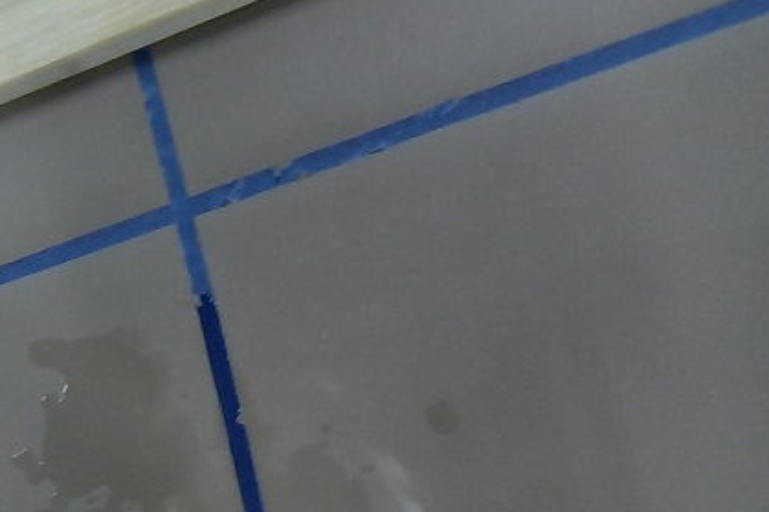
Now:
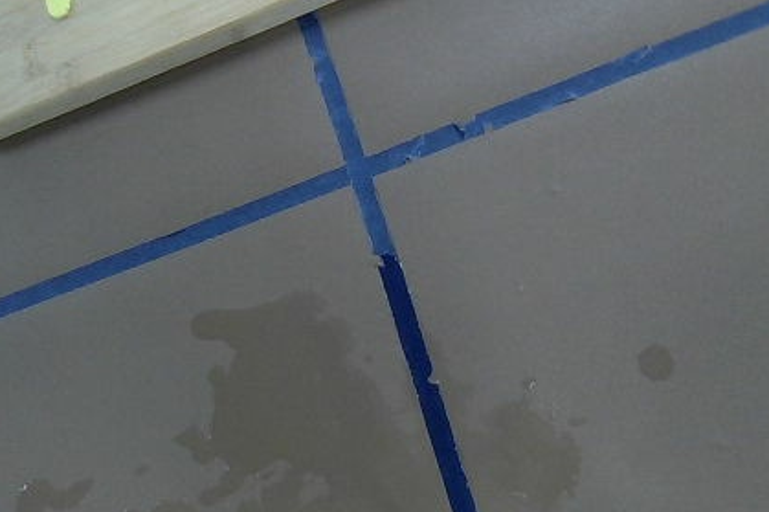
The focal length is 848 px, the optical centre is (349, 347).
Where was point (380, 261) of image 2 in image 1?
[199, 301]
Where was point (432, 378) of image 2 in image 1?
[239, 418]
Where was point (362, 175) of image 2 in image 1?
[185, 214]
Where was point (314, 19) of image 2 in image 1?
[146, 54]
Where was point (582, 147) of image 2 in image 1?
[387, 199]
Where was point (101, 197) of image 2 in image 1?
out of view
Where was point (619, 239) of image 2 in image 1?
[415, 293]
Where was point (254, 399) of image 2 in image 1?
[81, 427]
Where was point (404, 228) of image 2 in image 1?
[221, 270]
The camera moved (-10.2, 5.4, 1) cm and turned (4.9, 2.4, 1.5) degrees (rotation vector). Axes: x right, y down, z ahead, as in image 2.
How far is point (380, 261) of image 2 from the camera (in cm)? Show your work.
Match in image 1: (199, 301)
Lens distortion: small
Corrected for the turn = (199, 301) rotated by (-4.9, -2.4, -1.5) degrees = (162, 378)
Parallax in x = 162 − 380 = -218 px
Pixels from centre = 162 − 349 = -187 px
Depth = (focal length × move right − pixels from centre × move ahead) ÷ parallax = (848 × (-10.2) − (-187) × 1) ÷ (-218) = (-8649.6 − (-187)) ÷ (-218) = -8462.6 ÷ (-218) = 38.8 cm
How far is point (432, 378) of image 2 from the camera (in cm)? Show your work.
Match in image 1: (239, 418)
Lens distortion: small
Corrected for the turn = (239, 418) rotated by (-4.9, -2.4, -1.5) degrees = (204, 496)
Parallax in x = 204 − 432 = -228 px
Pixels from centre = 204 − 349 = -145 px
Depth = (focal length × move right − pixels from centre × move ahead) ÷ parallax = (848 × (-10.2) − (-145) × 1) ÷ (-228) = (-8649.6 − (-145)) ÷ (-228) = -8504.6 ÷ (-228) = 37.3 cm
